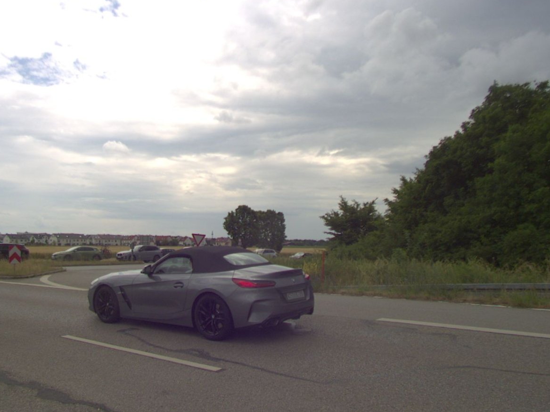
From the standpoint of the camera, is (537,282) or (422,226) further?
(422,226)

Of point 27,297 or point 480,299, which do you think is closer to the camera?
point 480,299

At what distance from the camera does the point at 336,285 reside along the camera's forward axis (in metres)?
5.89

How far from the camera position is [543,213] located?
19.6m

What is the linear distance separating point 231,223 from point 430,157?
4795cm

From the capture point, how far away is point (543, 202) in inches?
772

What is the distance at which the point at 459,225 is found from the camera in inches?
834

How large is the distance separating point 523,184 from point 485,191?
1703 mm

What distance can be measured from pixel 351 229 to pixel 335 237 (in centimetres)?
199

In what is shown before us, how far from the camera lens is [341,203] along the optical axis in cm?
4646

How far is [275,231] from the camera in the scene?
78178 mm

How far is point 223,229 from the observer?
242 feet

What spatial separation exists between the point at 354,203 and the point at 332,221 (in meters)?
2.63

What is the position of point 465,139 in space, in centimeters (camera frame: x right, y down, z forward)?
(949, -321, 2566)

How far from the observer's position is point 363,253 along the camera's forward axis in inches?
1412

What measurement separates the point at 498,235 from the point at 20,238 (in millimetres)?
19931

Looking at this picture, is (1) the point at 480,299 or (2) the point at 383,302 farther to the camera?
(1) the point at 480,299

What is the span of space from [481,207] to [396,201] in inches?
369

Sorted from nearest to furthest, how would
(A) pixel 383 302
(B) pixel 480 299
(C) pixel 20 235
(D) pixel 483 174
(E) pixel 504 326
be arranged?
(A) pixel 383 302 < (E) pixel 504 326 < (B) pixel 480 299 < (C) pixel 20 235 < (D) pixel 483 174

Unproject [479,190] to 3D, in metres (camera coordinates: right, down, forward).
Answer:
(9.57, -0.67, 24.08)

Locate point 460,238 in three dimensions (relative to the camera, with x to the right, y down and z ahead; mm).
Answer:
(7839, 1424, 21515)

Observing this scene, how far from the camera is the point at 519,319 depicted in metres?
8.57

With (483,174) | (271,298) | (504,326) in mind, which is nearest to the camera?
(271,298)
